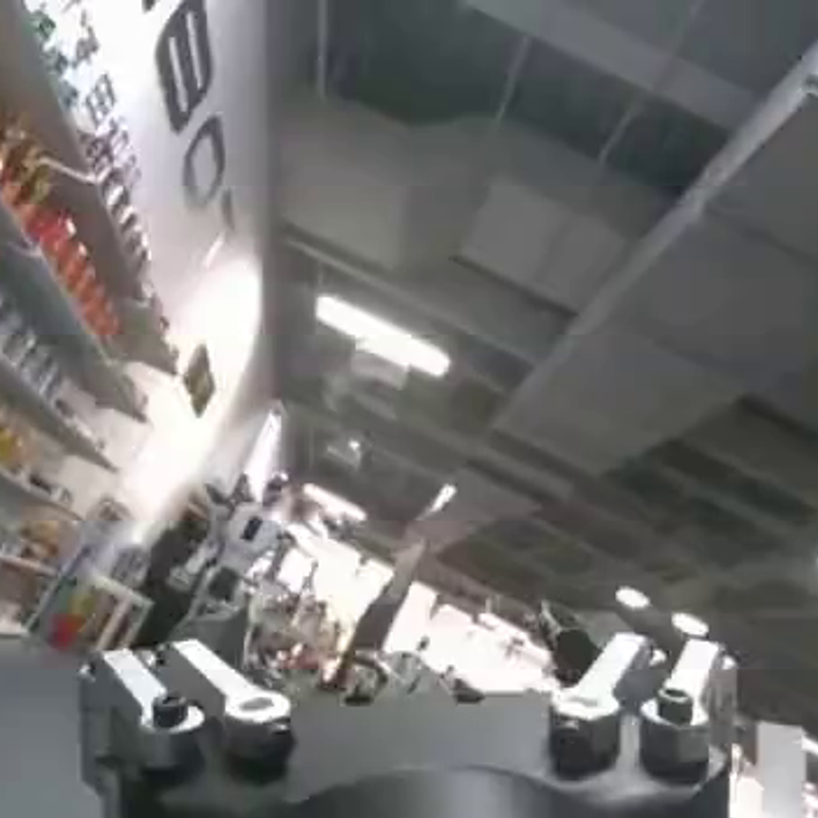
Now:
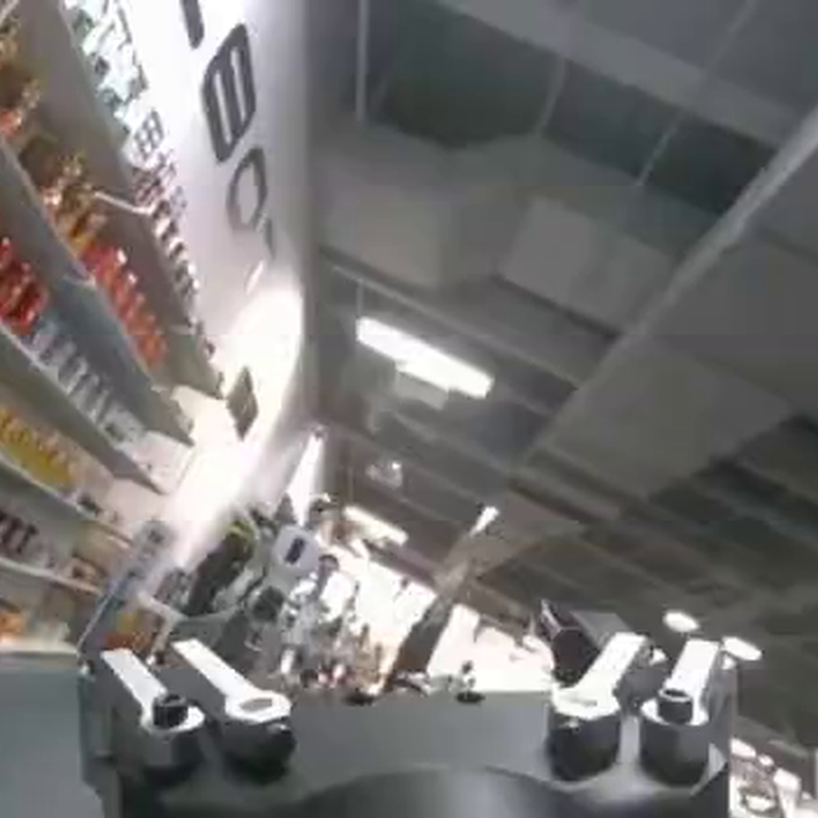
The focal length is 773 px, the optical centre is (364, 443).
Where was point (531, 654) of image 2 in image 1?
[488, 631]
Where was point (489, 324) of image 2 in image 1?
[447, 302]
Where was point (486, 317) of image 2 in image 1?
[445, 295]
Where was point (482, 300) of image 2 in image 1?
[441, 279]
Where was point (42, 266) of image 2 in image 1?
out of view
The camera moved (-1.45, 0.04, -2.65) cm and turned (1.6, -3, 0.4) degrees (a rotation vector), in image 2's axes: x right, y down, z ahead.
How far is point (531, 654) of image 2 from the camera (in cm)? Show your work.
Match in image 1: (488, 631)
Lens distortion: small
Corrected for the turn = (488, 631) rotated by (-1.6, 3, -0.4) degrees = (532, 655)
Shift in x = 532 − 531 = 1 px, too small to triangulate
Depth by eye ≈ 643.2 cm
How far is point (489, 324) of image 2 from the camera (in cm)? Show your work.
Match in image 1: (447, 302)
Lens distortion: small
Corrected for the turn = (447, 302) rotated by (-1.6, 3, -0.4) degrees = (487, 323)
Shift in x = 487 − 489 = -2 px, too small to triangulate
Depth by eye ≈ 470.4 cm
